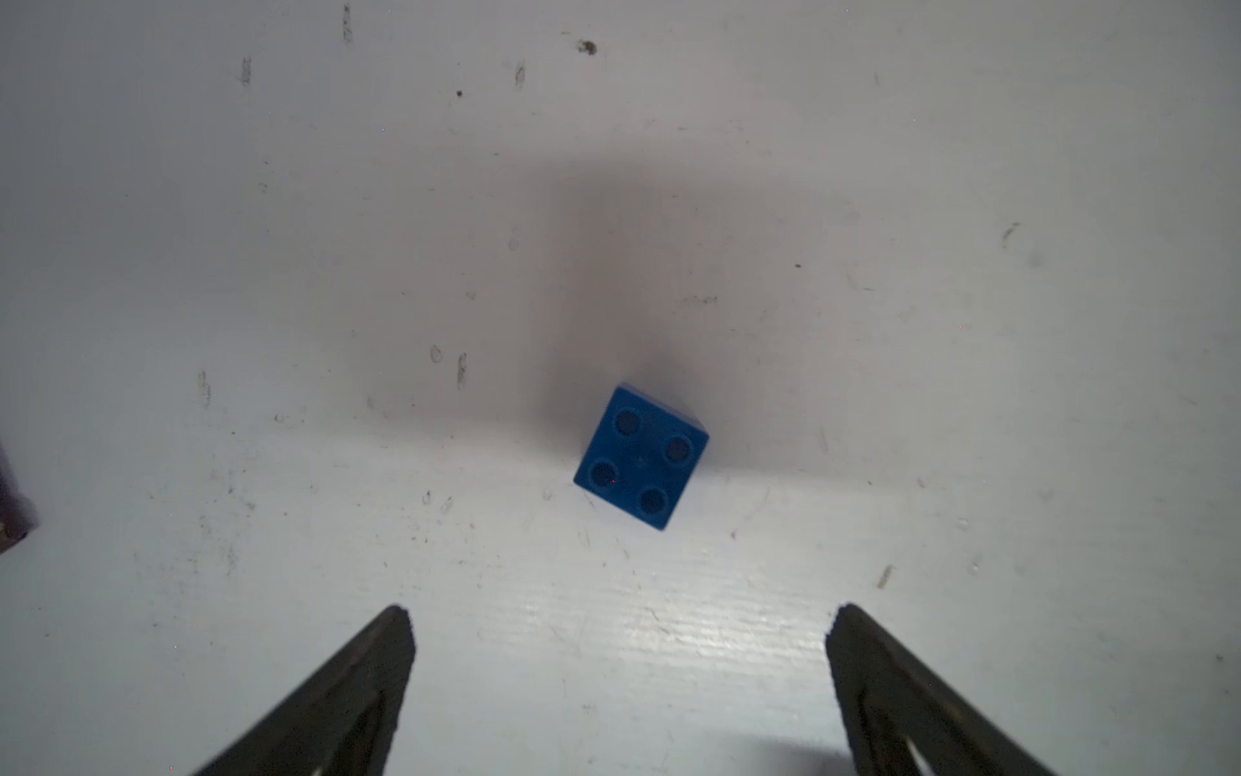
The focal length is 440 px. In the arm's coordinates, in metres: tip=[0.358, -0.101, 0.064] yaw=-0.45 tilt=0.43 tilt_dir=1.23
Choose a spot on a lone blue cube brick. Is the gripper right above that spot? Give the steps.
Lone blue cube brick: at (642, 457)
Spot straight below the gripper: (626, 527)
Gap right in the picture ≈ 0.006 m
Gap up in the picture ≈ 0.027 m
Picture right, in the arm's axes = (cos(yaw), sin(yaw)) = (cos(-0.45), sin(-0.45)) = (0.900, -0.435)
Picture up, in the arm's axes = (-sin(yaw), cos(yaw)) = (0.435, 0.900)
Move = gap right · picture right + gap up · picture up = 0.006 · (0.900, -0.435) + 0.027 · (0.435, 0.900) = (0.017, 0.022) m
New position = tip + move = (0.358, -0.101) + (0.017, 0.022) = (0.375, -0.079) m
Length of the move = √(0.017² + 0.022²) = 0.028 m
Lined up (within 0.02 m)? 0.028 ≥ 0.02, so no
